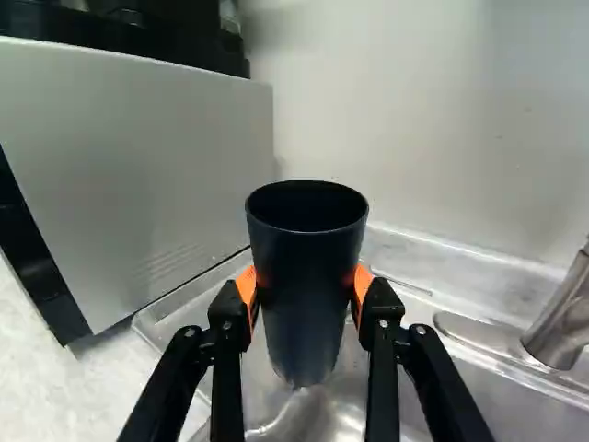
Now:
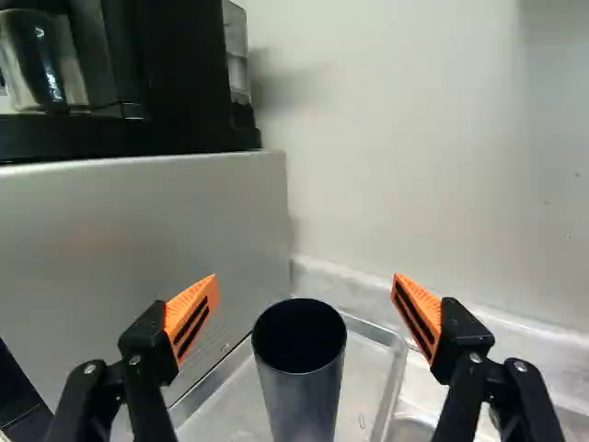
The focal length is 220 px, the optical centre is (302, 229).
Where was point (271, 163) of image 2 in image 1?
[259, 93]
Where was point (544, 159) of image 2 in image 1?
[499, 95]
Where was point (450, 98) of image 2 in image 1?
[424, 36]
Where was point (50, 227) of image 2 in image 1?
[63, 99]
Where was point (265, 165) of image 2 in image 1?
[253, 94]
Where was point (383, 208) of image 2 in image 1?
[360, 147]
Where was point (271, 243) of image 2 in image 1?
[256, 173]
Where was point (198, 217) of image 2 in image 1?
[188, 127]
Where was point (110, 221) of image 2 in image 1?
[112, 107]
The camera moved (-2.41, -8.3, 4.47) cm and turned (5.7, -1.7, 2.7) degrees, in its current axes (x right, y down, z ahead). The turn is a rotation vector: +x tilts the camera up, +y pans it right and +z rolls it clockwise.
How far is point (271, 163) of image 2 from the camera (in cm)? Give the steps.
In image 1: (259, 93)
Lens distortion: small
With the camera's turn undone = (259, 93) rotated by (-5.7, 1.7, -2.7) degrees = (262, 124)
Shift in y = 124 − 163 = -39 px
Pixels from centre = 124 − 229 = -105 px
Depth = (focal length × move down − pixels from centre × move ahead) / shift = (220 × (-8.3) − (-105) × 4.47) / (-39) = (-1826 − (-469.35)) / (-39) = -1356.65 / (-39) = 34.8 cm
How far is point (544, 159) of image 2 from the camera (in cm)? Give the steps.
In image 1: (499, 95)
Lens distortion: too large to triangulate
Estimated depth ≈ 26.1 cm
